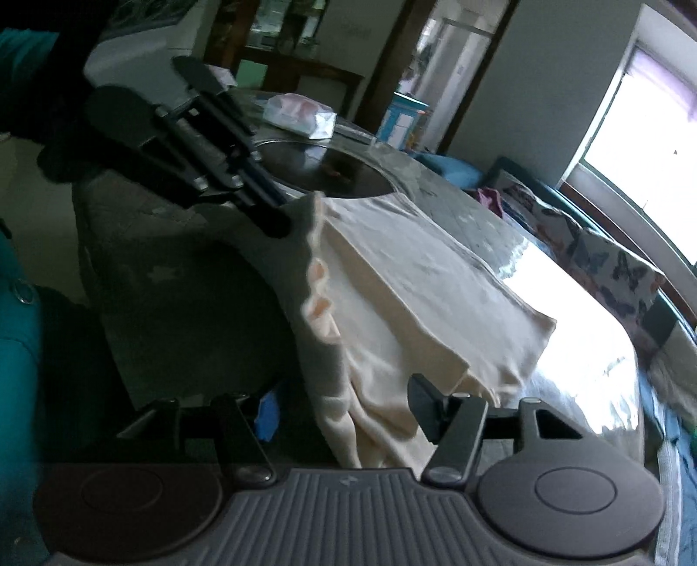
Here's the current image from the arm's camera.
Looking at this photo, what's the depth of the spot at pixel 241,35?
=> The spot at pixel 241,35 sits about 255.9 cm away.
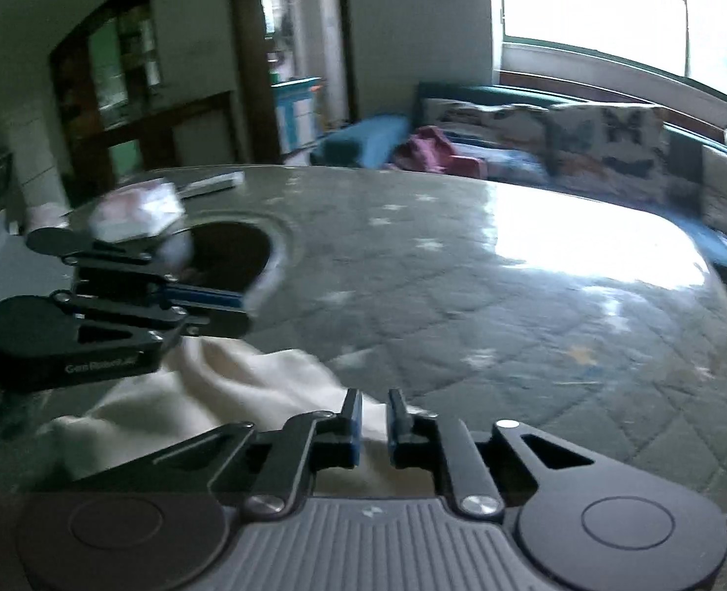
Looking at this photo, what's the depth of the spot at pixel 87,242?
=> The spot at pixel 87,242 sits about 17.7 cm away.
